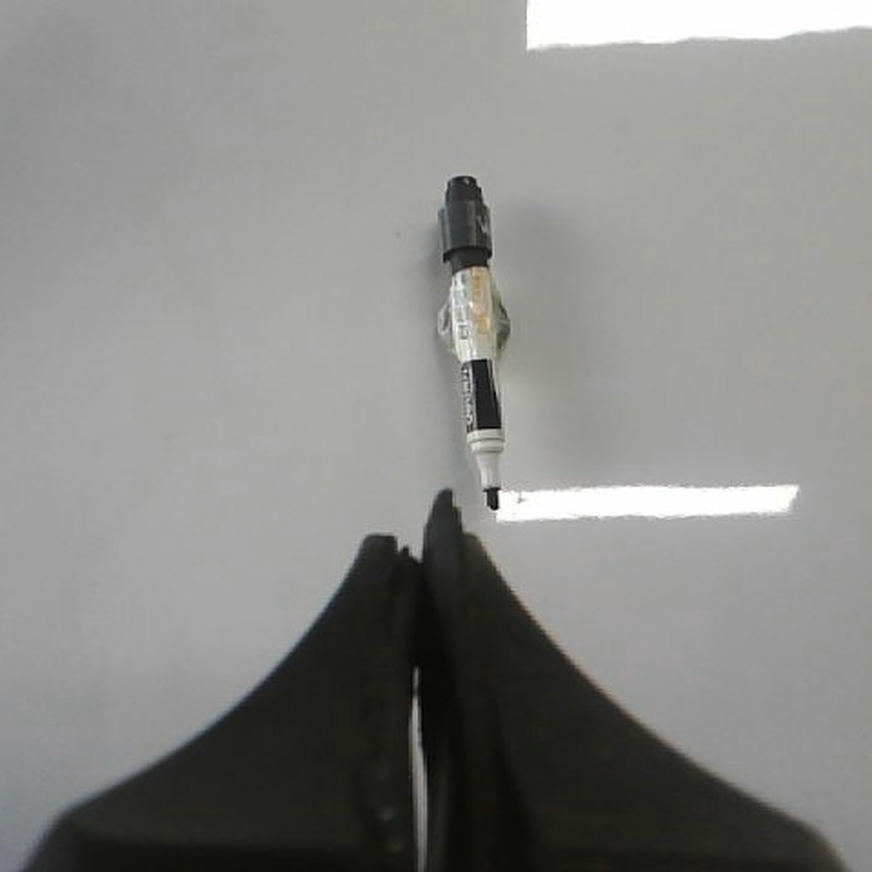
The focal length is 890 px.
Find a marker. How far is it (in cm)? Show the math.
Position in the image: (473, 318)
Opposite edges: (475, 180), (475, 462)
Size in the image = 462 - 180 = 282 px
Real size ≈ 11.6 cm
Distance = focal length × real size / size in the image = 890 × 11.6 / 282 = 36.6 cm
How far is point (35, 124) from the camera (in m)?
0.405
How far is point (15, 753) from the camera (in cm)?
35.3
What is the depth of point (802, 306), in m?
0.379
